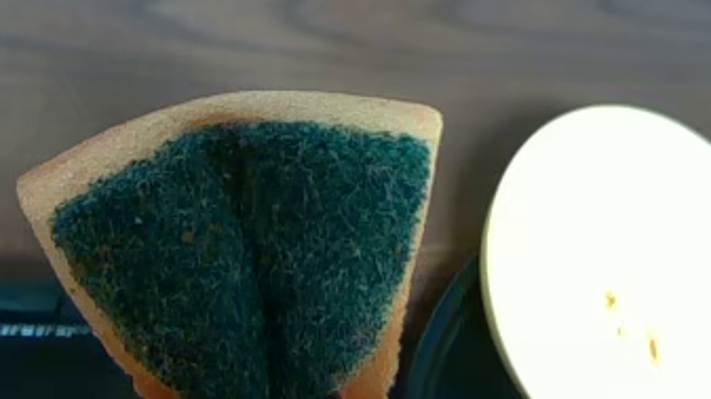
(1) In this picture, how far from the camera is point (49, 142)?
Solution: 31.9 centimeters
(2) What's the distance between point (454, 188) and point (287, 311)?
Solution: 30.0 centimeters
(3) Need the farther of point (93, 381) and point (287, 311) from the camera.
Solution: Point (93, 381)
(4) Compare the depth of point (667, 186) and point (644, 17); which is closer to the camera?
Solution: Point (667, 186)
(5) For the log: distance between point (49, 142) and point (60, 345)?
Solution: 10.2 centimeters
(6) For this image, is point (60, 345) less than 60 centimeters away from the camera?
Solution: Yes
